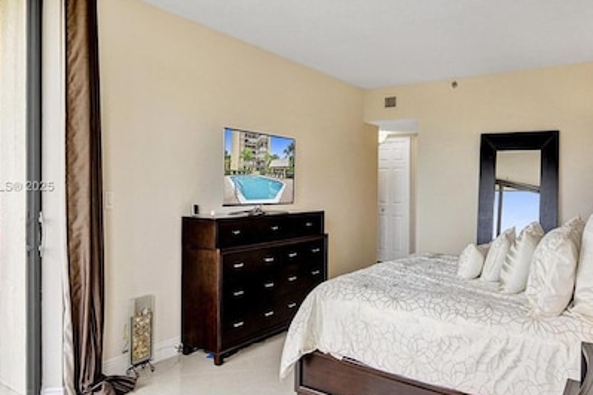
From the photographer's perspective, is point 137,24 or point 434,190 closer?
point 137,24

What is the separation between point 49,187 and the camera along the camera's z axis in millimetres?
2770

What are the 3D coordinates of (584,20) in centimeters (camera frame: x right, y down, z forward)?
(221, -136, 321)

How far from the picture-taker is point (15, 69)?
2604mm

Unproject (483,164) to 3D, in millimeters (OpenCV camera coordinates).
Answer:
(2097, -374, 4823)

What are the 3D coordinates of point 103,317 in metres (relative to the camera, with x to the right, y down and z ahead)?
(-1.21, 0.75, 2.99)

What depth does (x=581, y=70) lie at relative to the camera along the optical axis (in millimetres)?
4267

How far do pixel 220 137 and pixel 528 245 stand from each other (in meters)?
2.55

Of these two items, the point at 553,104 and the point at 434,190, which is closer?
the point at 553,104

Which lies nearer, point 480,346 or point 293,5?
point 480,346

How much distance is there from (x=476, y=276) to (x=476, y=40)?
2.11 metres

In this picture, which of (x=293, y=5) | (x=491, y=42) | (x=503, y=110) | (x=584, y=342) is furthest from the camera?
(x=503, y=110)

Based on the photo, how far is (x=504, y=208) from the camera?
4673mm

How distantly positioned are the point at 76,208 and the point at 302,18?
2.08 m

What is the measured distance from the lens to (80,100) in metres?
2.78

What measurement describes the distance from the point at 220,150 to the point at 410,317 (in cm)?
227

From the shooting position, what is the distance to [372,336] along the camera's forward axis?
2421 millimetres

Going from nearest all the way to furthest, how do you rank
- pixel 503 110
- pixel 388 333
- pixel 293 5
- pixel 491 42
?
pixel 388 333 → pixel 293 5 → pixel 491 42 → pixel 503 110

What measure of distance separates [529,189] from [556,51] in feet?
4.63

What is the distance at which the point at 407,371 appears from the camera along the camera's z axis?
7.52ft

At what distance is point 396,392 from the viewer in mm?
2357

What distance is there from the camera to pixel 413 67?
4698mm

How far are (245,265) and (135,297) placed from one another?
2.65ft
